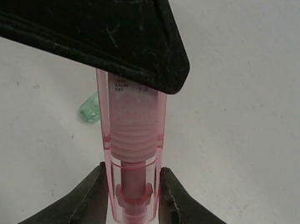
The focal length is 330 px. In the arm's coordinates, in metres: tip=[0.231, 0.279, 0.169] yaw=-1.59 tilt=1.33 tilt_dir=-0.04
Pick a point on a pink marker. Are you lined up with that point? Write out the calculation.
Pink marker: at (130, 143)
Going straight down, the gripper lands at: (133, 175)
Gap right in the image ≈ -0.003 m
Gap up in the image ≈ 0.005 m
Image right, in the arm's axes = (cos(yaw), sin(yaw)) = (cos(-1.59), sin(-1.59)) = (-0.019, -1.000)
Image up, in the arm's axes = (-sin(yaw), cos(yaw)) = (1.000, -0.019)
Move = gap right × image right + gap up × image up = -0.003 × (-0.019, -1.000) + 0.005 × (1.000, -0.019) = (0.005, 0.003) m
Goal = tip + move = (0.231, 0.279) + (0.005, 0.003) = (0.236, 0.282) m
Length of the move = √(0.005² + 0.003²) = 0.006 m
Lined up (within 0.02 m)? 0.006 < 0.02, so yes
